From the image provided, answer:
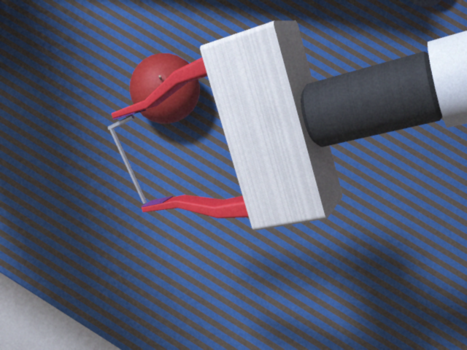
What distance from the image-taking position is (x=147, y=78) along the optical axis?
0.573 m

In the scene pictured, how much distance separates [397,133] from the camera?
63.8 cm

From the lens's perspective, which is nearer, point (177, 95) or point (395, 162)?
point (177, 95)

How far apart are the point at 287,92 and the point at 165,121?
29.5 cm

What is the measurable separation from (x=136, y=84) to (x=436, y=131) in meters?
0.345

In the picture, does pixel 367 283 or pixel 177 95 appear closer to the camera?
pixel 177 95

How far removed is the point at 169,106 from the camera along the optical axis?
578 mm

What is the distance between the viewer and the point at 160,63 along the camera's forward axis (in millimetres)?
577

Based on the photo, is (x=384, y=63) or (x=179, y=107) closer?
(x=384, y=63)

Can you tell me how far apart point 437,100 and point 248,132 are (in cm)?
10.9

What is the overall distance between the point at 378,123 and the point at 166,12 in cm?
41.1

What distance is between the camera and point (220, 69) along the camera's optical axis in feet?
1.093

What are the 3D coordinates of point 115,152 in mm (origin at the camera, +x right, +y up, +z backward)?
(-135, 26, -633)

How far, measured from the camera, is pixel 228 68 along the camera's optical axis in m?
0.331

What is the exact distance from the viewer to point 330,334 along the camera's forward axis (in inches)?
23.98

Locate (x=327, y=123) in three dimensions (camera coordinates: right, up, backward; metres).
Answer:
(0.055, 0.030, -0.322)

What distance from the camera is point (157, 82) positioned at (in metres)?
0.571
